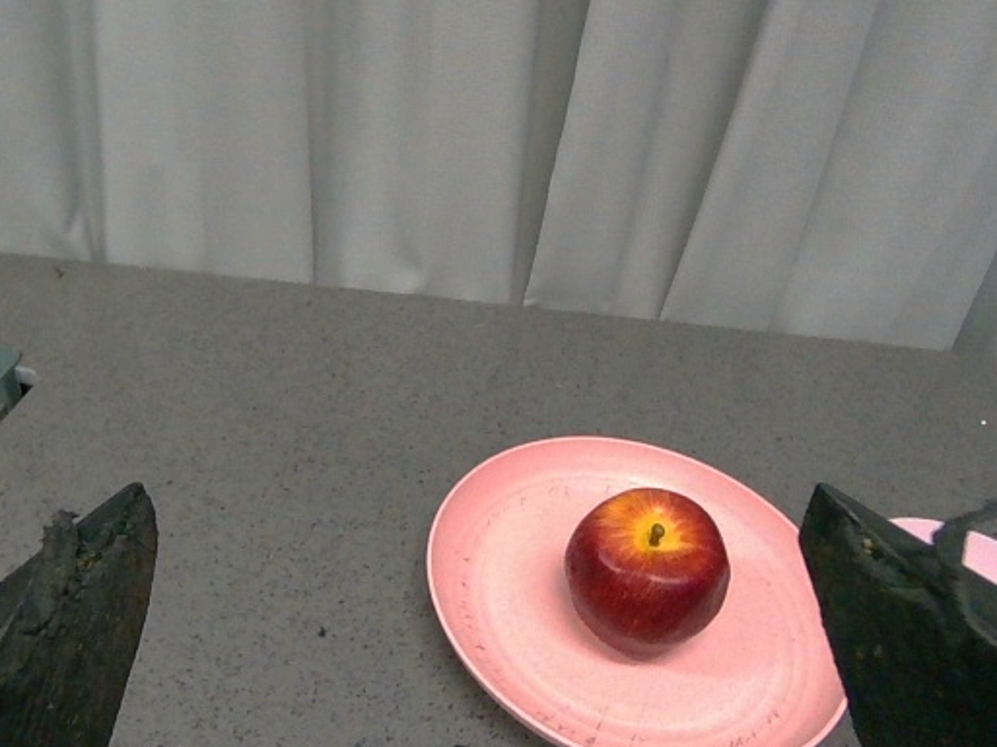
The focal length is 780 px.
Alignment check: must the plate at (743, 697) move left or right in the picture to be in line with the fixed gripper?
Left

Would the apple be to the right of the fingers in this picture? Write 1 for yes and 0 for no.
1

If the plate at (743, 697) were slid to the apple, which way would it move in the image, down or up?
Up

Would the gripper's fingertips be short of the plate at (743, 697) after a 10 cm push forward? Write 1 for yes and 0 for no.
1

